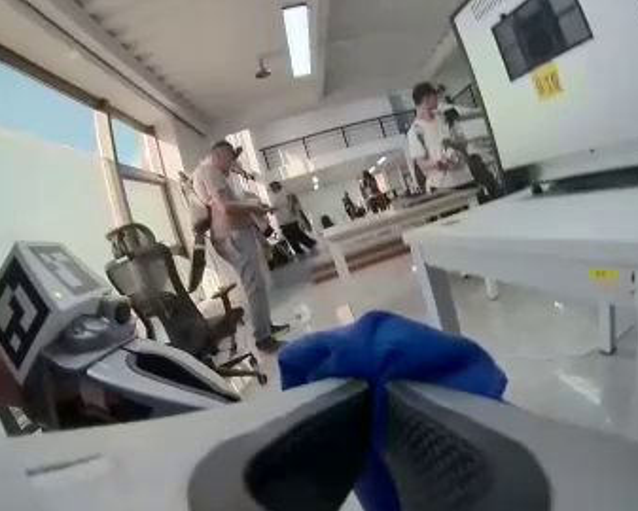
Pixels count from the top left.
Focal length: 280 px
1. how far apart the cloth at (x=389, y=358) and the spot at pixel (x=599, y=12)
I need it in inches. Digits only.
22.7
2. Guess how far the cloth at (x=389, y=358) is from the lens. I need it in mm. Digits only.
108
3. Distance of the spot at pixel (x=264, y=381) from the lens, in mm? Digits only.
1801
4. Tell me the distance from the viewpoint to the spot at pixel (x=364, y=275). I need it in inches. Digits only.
144.4
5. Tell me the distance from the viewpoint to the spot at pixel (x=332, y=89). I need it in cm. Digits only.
418.7
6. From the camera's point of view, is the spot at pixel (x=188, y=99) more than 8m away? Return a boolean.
false
